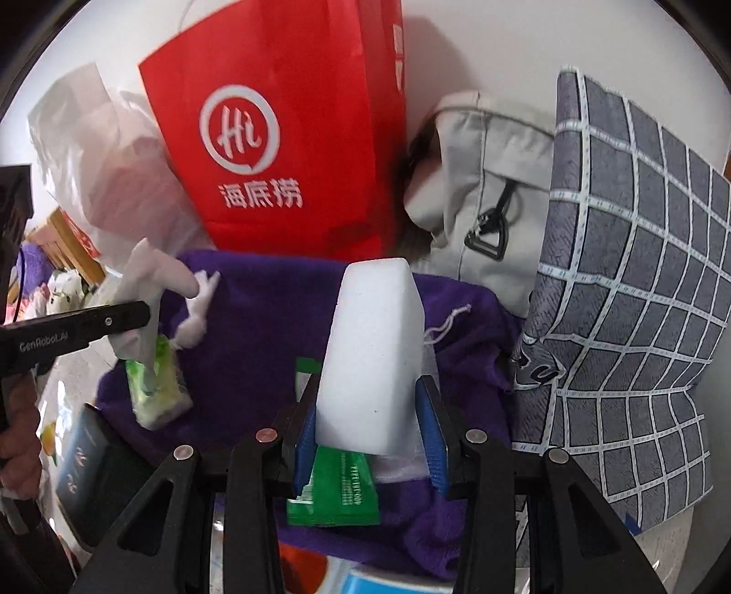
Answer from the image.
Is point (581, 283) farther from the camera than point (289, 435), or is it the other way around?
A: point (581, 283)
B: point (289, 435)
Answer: A
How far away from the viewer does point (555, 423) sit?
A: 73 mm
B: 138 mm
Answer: B
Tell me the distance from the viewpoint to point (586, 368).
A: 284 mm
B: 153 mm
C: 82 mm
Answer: B
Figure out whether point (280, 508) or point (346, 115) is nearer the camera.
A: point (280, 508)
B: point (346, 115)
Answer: A
